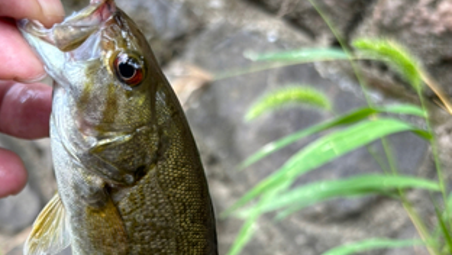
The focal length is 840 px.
- Which is more close to camera, the point at (287,22) or the grass blade at (338,191)?
- the grass blade at (338,191)
- need distance the grass blade at (338,191) to the point at (287,22)
Give it in mm.
- 126 mm
- Is the point at (194,244) in front of the point at (210,25), as seen from the camera? (Y/N)
- Y
